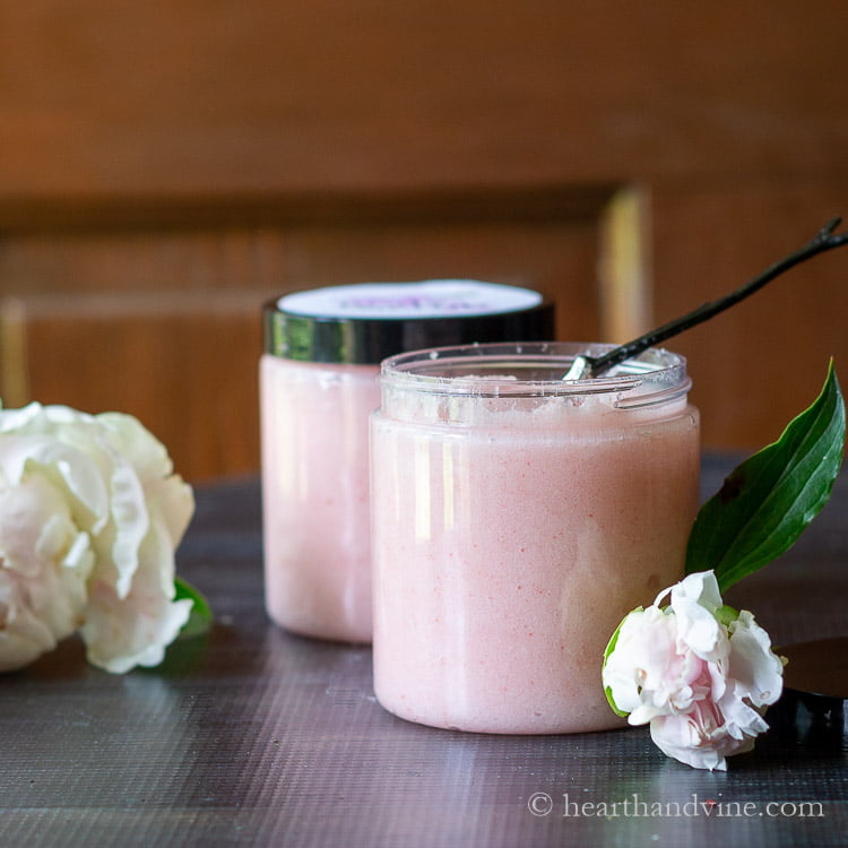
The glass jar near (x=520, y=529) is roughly 0.08 m across.
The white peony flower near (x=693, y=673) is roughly 0.04 m across.
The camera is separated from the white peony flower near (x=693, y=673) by 0.44 m.
